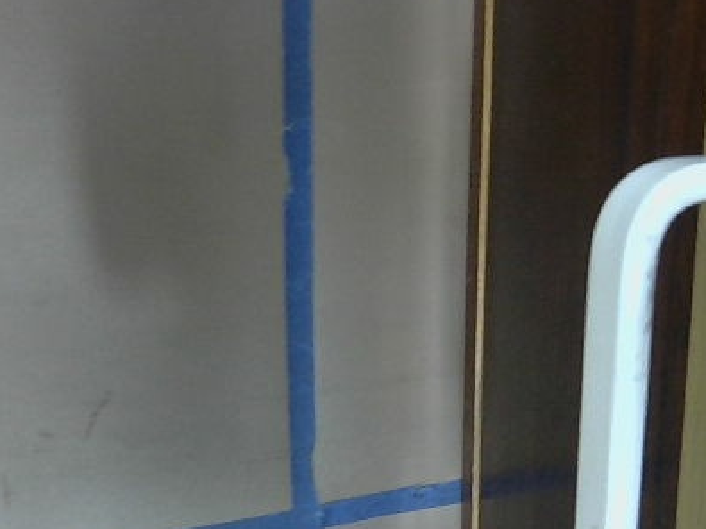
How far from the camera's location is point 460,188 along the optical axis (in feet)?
1.015

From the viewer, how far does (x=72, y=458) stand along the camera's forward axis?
29.1cm

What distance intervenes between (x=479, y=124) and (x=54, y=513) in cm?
20.1

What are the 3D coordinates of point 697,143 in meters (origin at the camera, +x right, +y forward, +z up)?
(0.076, 0.179, 0.027)

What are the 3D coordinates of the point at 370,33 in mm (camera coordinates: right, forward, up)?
(6, 290, 81)

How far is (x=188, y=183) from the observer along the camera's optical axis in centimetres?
28.4

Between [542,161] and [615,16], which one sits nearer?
[615,16]

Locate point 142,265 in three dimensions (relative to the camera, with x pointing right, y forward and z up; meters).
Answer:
(-0.071, 0.285, 0.000)

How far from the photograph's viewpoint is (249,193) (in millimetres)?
290

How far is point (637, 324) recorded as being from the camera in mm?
153

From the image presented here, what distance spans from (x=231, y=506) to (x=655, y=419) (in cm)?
17.5

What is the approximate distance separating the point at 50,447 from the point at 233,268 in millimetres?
85

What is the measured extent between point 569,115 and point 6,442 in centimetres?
21.0

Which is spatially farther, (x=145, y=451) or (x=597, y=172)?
(x=145, y=451)

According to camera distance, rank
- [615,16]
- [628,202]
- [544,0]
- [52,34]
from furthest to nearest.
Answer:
[52,34]
[544,0]
[615,16]
[628,202]

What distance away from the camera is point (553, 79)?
0.794ft

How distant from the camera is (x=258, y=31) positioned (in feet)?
0.921

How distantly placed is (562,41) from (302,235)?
113mm

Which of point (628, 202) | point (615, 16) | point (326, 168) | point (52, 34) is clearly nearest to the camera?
point (628, 202)

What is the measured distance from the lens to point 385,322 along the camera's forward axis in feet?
1.022

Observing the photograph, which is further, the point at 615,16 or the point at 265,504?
the point at 265,504

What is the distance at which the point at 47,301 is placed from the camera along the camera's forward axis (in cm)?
28.0
